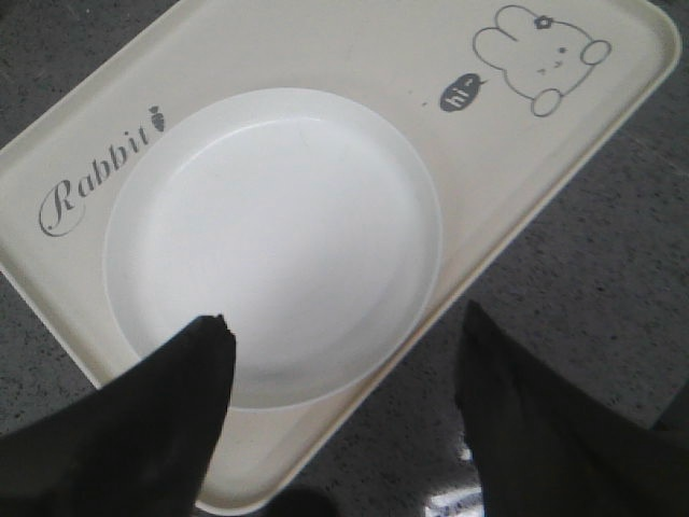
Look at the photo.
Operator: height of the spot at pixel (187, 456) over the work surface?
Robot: 18.7 centimetres
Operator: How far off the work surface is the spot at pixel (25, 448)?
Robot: 21.7 centimetres
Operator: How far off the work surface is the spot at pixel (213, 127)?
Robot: 1.5 centimetres
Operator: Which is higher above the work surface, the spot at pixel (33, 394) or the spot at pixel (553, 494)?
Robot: the spot at pixel (553, 494)
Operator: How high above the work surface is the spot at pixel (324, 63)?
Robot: 0.0 centimetres
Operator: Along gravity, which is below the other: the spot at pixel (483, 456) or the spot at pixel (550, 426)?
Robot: the spot at pixel (483, 456)
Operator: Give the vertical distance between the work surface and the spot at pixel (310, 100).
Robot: 1.9 centimetres
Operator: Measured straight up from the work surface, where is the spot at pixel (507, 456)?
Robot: 18.1 centimetres
